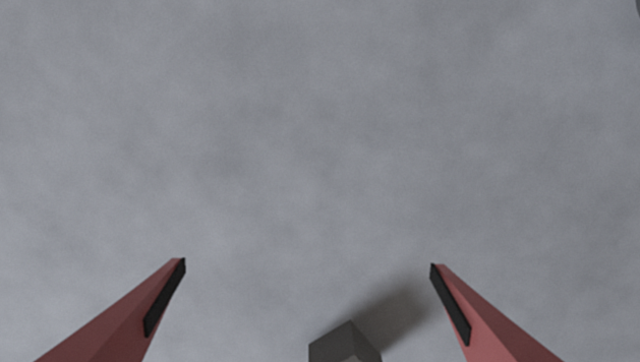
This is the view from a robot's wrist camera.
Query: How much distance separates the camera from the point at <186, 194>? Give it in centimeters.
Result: ~25.5 centimeters
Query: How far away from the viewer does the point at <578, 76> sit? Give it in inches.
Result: ~9.4 inches
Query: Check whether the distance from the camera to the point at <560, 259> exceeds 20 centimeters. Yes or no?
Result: yes
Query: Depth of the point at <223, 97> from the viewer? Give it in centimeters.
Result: ~23.5 centimeters
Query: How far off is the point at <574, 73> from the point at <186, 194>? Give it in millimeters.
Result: ~233 millimeters
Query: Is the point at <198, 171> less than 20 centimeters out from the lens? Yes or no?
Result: no
